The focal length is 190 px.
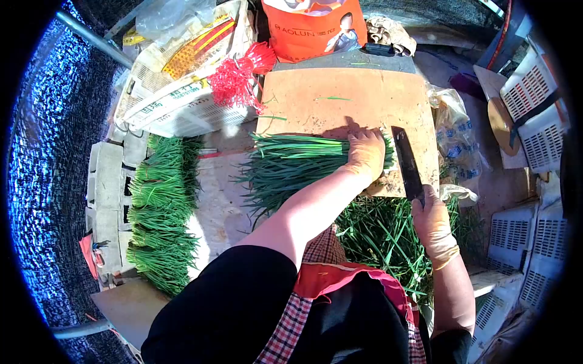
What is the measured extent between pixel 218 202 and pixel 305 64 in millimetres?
702

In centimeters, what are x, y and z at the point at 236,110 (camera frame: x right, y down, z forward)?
(-23.1, -27.9, 72.5)

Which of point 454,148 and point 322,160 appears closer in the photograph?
point 322,160

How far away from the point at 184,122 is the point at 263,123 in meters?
0.449

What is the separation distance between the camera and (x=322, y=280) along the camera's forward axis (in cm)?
21.2

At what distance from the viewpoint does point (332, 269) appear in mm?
241

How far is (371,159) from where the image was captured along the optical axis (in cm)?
35.3

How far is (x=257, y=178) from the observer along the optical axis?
0.471 metres

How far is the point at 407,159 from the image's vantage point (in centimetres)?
32.6

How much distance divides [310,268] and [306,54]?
0.614m

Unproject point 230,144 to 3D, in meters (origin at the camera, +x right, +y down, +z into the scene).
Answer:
(-0.297, -0.156, 0.861)

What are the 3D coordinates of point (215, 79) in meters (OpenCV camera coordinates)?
(-0.207, -0.266, 0.428)

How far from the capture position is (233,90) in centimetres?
44.2

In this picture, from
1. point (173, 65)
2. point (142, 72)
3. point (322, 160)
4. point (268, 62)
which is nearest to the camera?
point (322, 160)

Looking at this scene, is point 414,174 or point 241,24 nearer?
point 414,174

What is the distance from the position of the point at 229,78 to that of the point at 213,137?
21.14 inches

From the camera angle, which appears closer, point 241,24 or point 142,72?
point 241,24

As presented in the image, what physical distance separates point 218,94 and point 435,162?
0.646 m

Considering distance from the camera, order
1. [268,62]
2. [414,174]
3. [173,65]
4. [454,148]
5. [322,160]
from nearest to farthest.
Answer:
1. [414,174]
2. [322,160]
3. [268,62]
4. [454,148]
5. [173,65]

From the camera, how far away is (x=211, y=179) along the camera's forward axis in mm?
856

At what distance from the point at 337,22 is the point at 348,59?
8.45 inches

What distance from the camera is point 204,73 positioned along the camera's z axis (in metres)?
0.424

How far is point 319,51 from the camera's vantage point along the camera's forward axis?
1.646 feet
